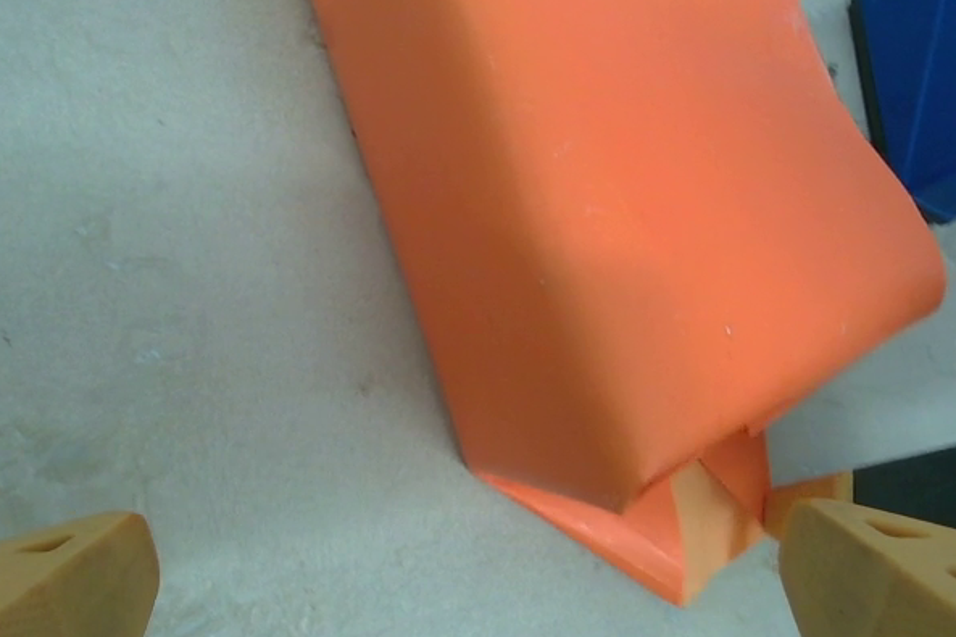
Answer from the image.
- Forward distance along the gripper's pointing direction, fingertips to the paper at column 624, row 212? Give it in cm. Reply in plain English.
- Ignoring sideways offset, the paper at column 624, row 212 is ahead of the fingertips along the approach axis by 6.9 centimetres.
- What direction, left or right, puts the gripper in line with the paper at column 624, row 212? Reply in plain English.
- To grasp the paper at column 624, row 212, the jaws have to slide right.
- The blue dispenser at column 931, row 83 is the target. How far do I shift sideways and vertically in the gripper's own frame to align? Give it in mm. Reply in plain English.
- To line the gripper up with the blue dispenser at column 931, row 83 in its own frame, it should move 265 millimetres to the right and 30 millimetres up.
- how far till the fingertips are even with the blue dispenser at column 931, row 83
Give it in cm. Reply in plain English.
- Along the tool axis, the blue dispenser at column 931, row 83 sits beyond the tool tip by 30.3 centimetres.
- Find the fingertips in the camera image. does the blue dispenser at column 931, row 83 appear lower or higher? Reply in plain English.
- In the camera image, the blue dispenser at column 931, row 83 appears higher than the fingertips.
